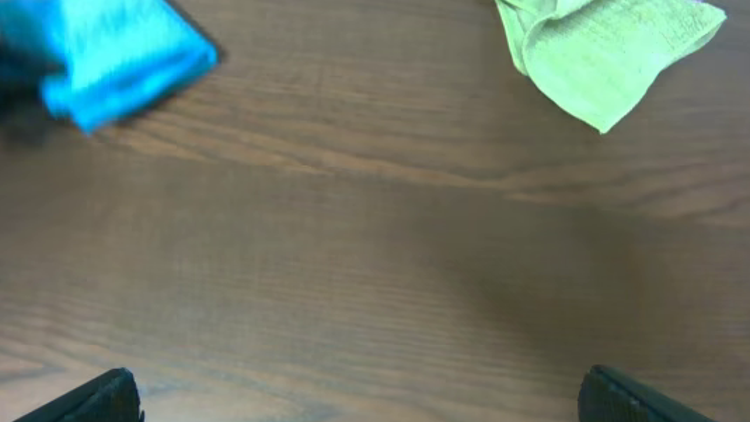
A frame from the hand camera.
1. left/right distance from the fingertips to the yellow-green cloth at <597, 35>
8.0 inches right or so.
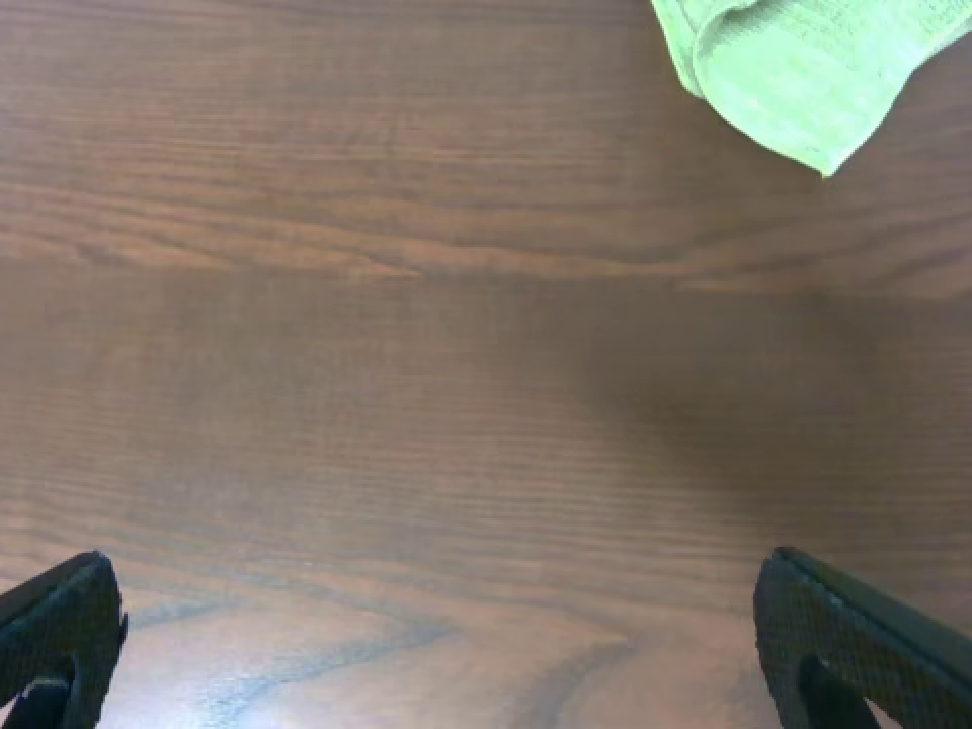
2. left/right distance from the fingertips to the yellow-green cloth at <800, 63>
7.9 inches right or so.
